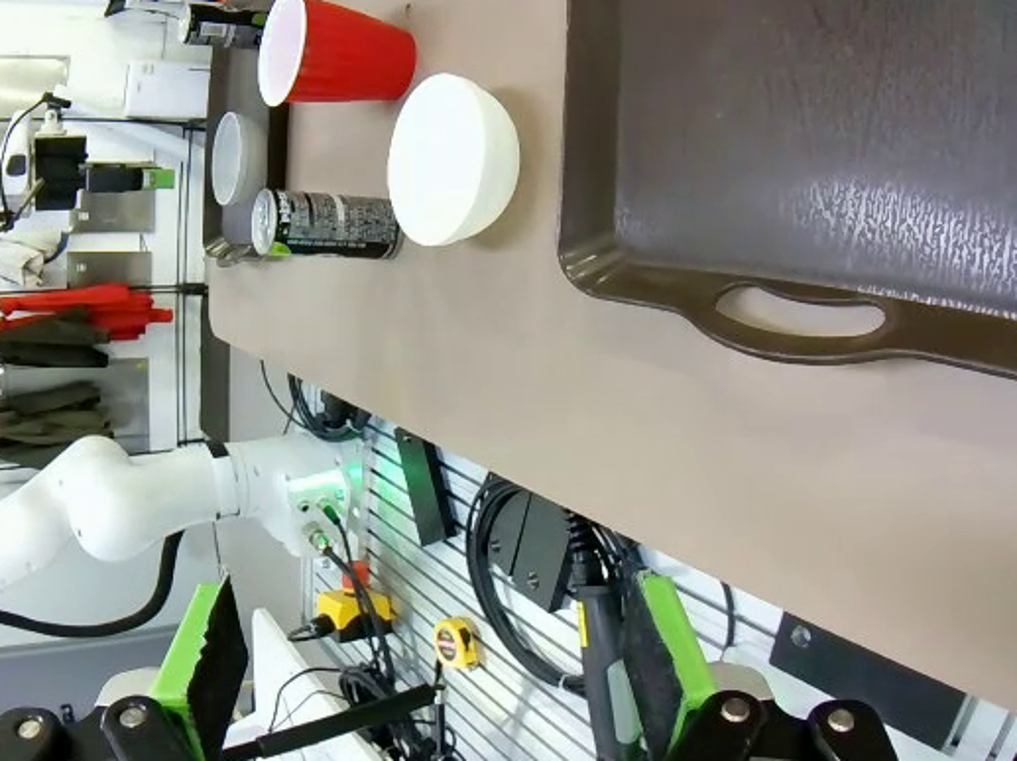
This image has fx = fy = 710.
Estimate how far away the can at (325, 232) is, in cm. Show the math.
Physical size ≈ 4.7 cm
Opposite edges: (325, 255), (327, 196)
Size in pixels = √((327 − 325)² + (255 − 196)²) = 59 px
Depth = focal length × physical size ÷ size in pixels = 710 × 4.7 ÷ 59 = 56.6 cm
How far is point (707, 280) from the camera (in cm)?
32.4
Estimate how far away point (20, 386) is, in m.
3.687
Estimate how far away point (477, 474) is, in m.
0.752
